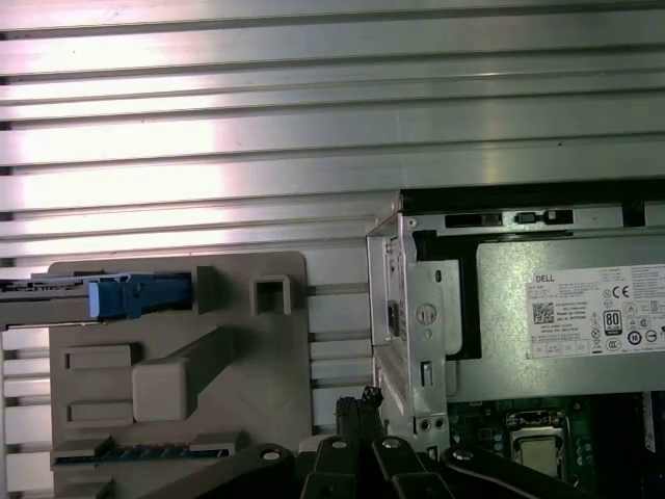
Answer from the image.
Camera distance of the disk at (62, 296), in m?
0.199 meters
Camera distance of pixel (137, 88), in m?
0.357 meters
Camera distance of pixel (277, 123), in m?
0.358 meters
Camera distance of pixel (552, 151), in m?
0.360 meters
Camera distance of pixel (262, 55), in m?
0.358 meters
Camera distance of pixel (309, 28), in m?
0.359 meters
